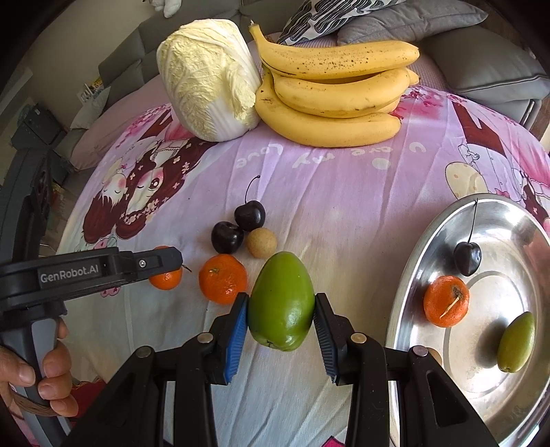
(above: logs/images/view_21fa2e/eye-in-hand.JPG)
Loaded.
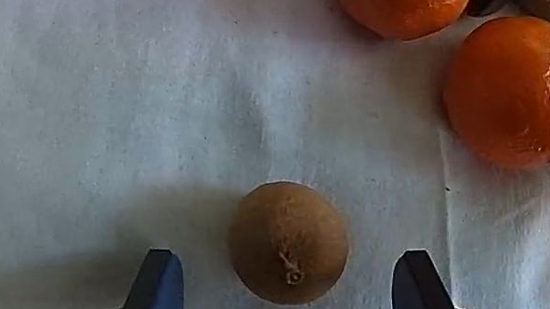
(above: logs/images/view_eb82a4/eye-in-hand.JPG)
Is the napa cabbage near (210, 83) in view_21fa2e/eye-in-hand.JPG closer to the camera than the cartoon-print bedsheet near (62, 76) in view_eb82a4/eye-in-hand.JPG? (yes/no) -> No
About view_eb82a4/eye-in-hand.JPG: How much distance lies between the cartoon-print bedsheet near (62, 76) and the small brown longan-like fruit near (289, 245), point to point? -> Roughly 6.4 centimetres
